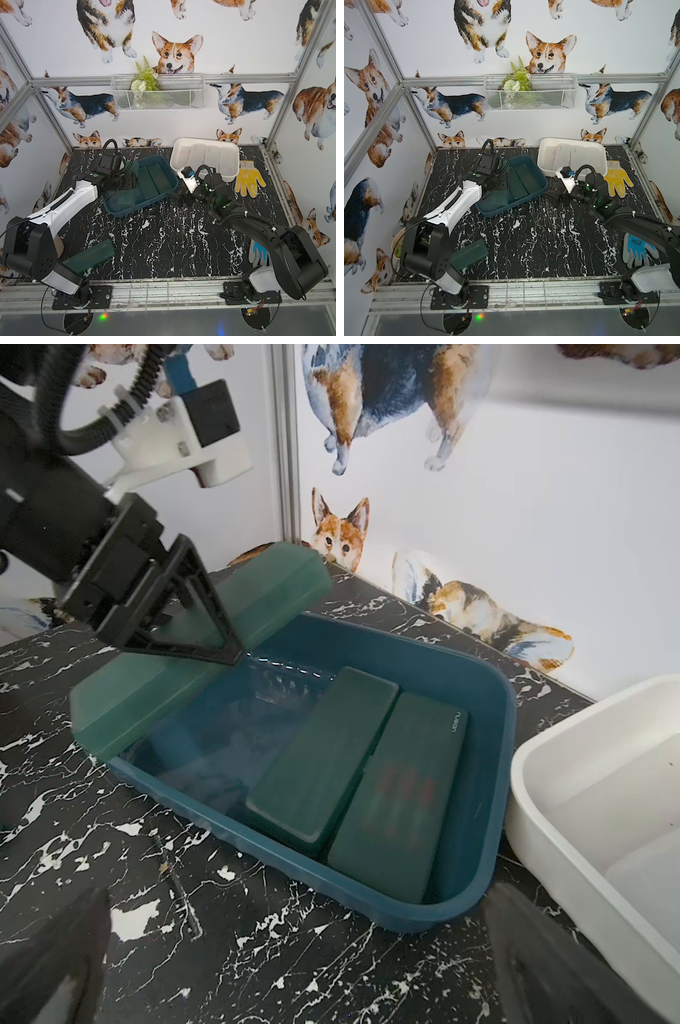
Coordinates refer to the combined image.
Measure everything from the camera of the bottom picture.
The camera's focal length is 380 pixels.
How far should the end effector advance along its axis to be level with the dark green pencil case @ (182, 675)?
About 15.2 centimeters
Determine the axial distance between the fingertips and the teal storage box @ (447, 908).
About 7.3 centimeters
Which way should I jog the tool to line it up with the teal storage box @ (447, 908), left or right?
Right
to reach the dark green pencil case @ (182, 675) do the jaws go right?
No
